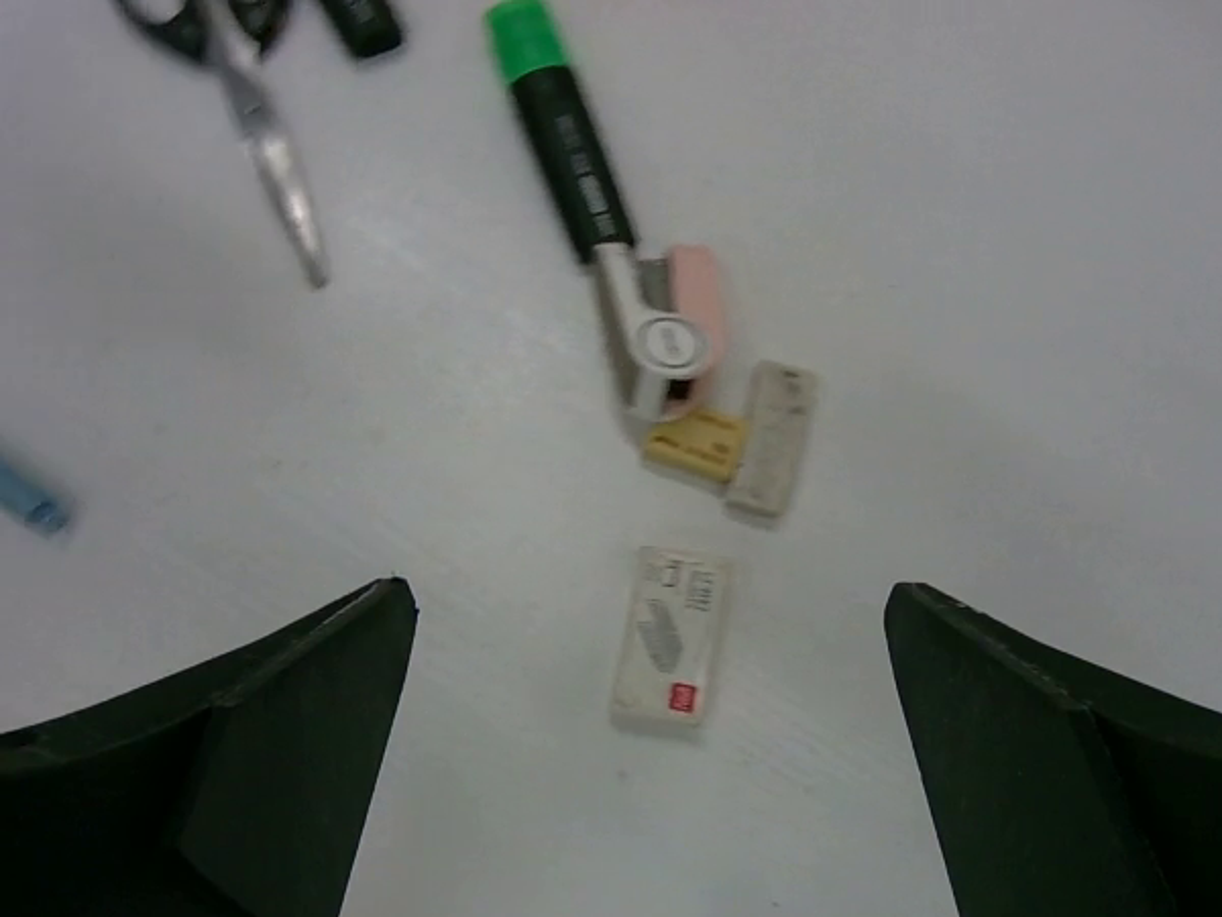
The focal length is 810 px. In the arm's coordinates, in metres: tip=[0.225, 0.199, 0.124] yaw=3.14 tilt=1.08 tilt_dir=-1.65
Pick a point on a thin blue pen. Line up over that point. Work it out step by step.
Thin blue pen: at (43, 504)
Spot straight below the gripper: (600, 629)
Gap right in the picture ≈ -0.177 m
Gap up in the picture ≈ 0.038 m
Picture right, in the arm's axes = (cos(yaw), sin(yaw)) = (cos(3.14), sin(3.14)) = (-1.000, 0.002)
Picture up, in the arm's axes = (-sin(yaw), cos(yaw)) = (-0.002, -1.000)
Move = gap right × picture right + gap up × picture up = -0.177 × (-1.000, 0.002) + 0.038 × (-0.002, -1.000) = (0.177, -0.038) m
Goal = tip + move = (0.225, 0.199) + (0.177, -0.038) = (0.402, 0.161) m
Distance to move = √(0.177² + (-0.038)²) = 0.181 m
Lined up already (within 0.02 m)? 0.181 ≥ 0.02, so no
